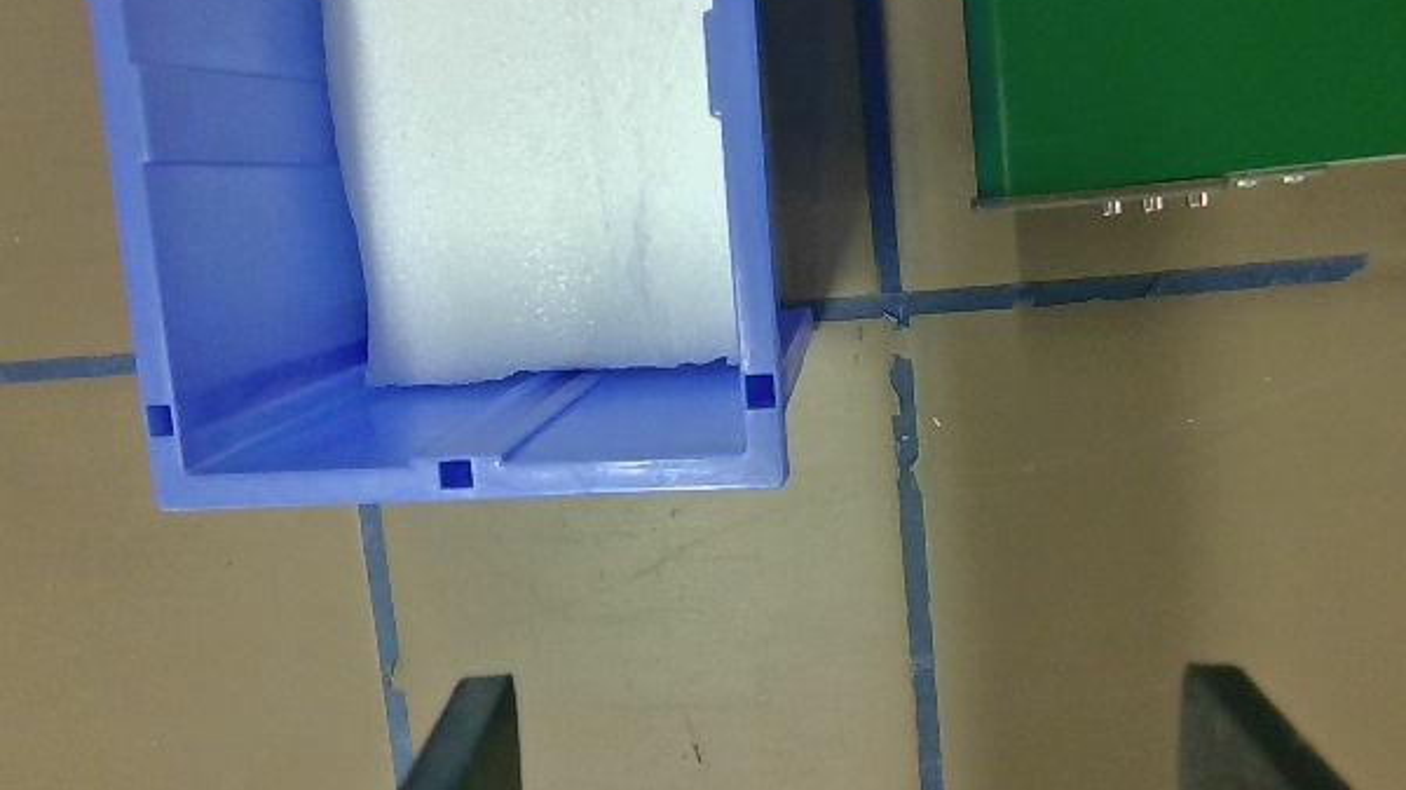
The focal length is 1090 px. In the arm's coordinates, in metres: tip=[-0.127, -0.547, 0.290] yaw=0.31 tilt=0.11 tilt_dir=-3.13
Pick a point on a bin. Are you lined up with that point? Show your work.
Bin: at (263, 413)
Going straight down, the gripper lands at: (865, 385)
Gap right in the picture ≈ -0.209 m
Gap up in the picture ≈ 0.007 m (measured parallel to the ground, though from here the point appears below the landing spot)
Picture right, in the arm's axes = (cos(yaw), sin(yaw)) = (cos(0.31), sin(0.31)) = (0.952, 0.305)
Picture up, in the arm's axes = (-sin(yaw), cos(yaw)) = (-0.305, 0.952)
Move = gap right × picture right + gap up × picture up = -0.209 × (0.952, 0.305) + 0.007 × (-0.305, 0.952) = (-0.201, -0.057) m
Target = tip + move = (-0.127, -0.547) + (-0.201, -0.057) = (-0.328, -0.604) m
Length of the move = √((-0.201)² + (-0.057)²) = 0.209 m
Lined up (within 0.02 m)? 0.209 ≥ 0.02, so no
